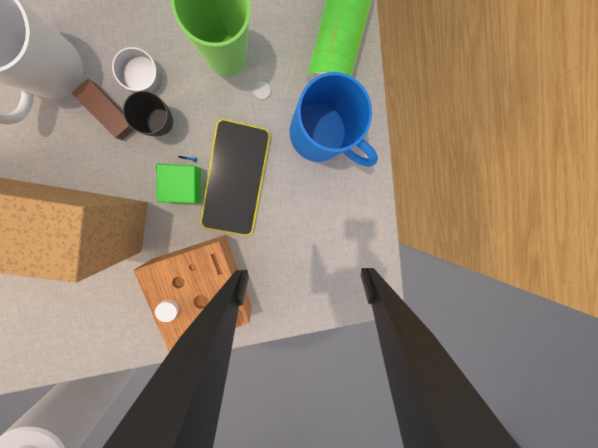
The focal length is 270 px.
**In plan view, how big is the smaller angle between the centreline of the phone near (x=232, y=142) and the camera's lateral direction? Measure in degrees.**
Approx. 79 deg

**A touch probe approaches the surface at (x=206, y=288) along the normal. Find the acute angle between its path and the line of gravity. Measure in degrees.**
Approx. 0 deg

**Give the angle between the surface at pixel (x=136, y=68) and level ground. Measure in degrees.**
Approx. 0 deg

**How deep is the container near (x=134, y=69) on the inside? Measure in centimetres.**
Approx. 1.6 centimetres

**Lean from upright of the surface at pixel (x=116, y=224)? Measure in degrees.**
Approx. 0 deg

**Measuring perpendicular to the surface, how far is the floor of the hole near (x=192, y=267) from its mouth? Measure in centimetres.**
Approx. 0.4 centimetres

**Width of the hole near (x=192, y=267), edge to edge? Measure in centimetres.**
Approx. 0.8 centimetres

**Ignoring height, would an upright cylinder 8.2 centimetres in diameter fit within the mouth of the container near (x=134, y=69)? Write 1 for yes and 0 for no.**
0

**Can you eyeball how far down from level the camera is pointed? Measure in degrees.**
Approx. 80 deg

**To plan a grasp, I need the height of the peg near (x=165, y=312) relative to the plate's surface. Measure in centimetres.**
Approx. 0.9 centimetres

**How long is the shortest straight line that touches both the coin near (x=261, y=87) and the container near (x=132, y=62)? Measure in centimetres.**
Approx. 11.0 centimetres

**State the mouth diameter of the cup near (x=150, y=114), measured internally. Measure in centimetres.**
Approx. 4.4 centimetres

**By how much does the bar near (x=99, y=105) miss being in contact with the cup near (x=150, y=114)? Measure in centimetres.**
Approx. 0.7 centimetres

